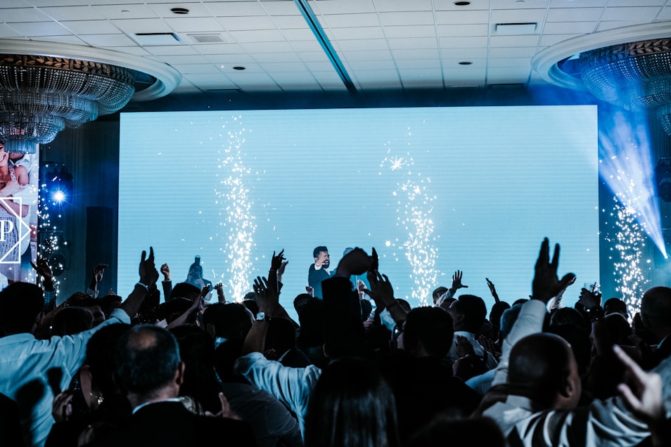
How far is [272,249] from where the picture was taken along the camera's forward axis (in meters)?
10.4

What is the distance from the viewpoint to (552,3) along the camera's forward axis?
674cm

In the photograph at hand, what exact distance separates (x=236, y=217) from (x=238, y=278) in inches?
32.8

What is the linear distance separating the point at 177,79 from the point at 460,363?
726 centimetres

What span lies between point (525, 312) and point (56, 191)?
957cm

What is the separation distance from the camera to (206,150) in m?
10.6

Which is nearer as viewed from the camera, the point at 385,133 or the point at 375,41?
the point at 375,41

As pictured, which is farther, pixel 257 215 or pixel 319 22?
pixel 257 215

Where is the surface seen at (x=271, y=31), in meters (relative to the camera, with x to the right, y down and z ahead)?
(-0.63, -1.92, 7.69)

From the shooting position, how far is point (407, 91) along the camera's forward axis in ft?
33.6

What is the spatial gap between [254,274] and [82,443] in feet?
27.3

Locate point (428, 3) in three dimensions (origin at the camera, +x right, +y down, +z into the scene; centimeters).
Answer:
(82, -195, 682)

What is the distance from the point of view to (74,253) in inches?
432

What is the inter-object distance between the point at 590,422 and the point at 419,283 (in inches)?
335

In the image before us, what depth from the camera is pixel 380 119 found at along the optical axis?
10.3 meters

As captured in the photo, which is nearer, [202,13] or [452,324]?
[452,324]

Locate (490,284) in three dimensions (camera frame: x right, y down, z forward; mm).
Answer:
(1033, 410, 5127)

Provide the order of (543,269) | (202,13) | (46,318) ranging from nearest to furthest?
(543,269)
(46,318)
(202,13)

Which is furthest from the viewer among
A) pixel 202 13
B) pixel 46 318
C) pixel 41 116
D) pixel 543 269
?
pixel 41 116

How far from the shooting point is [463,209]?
33.1ft

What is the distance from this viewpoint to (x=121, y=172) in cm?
1084

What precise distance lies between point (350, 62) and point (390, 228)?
7.89 feet

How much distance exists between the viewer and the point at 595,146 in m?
9.88
